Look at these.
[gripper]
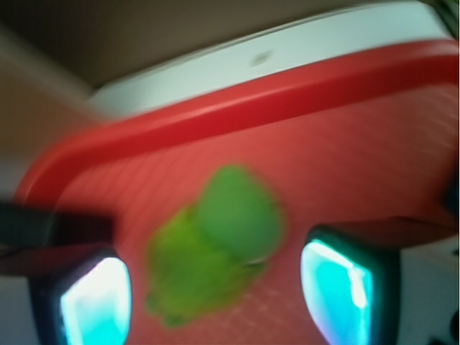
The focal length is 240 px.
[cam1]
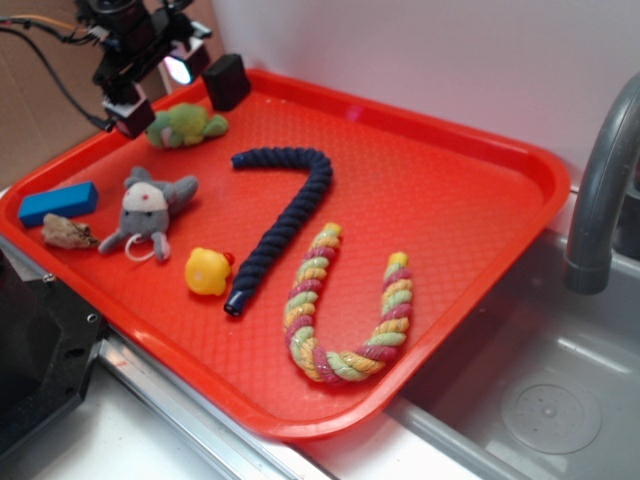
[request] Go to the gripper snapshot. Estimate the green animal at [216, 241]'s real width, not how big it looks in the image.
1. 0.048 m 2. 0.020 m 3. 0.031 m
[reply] 1
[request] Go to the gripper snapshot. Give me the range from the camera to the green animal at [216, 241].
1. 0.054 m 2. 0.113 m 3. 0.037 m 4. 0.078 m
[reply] 2
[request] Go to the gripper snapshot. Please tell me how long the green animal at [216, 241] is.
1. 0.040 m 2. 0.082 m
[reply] 2
